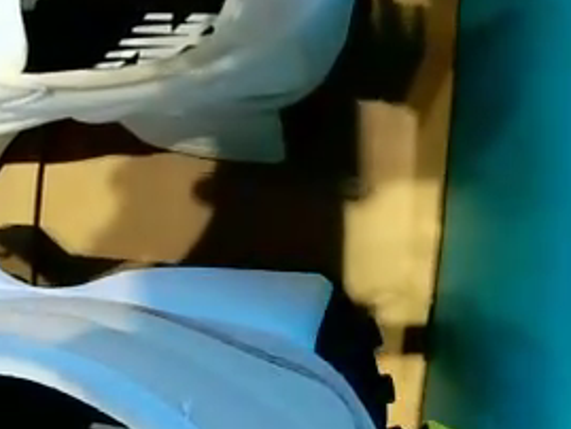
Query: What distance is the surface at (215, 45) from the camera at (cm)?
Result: 11.4
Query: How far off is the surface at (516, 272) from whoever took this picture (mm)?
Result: 128
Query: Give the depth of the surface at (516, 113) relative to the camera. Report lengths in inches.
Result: 5.4
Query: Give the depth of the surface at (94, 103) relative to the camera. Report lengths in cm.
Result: 12.9
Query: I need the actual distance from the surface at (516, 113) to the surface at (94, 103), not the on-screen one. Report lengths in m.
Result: 0.139
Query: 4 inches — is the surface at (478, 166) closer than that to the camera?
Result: nope
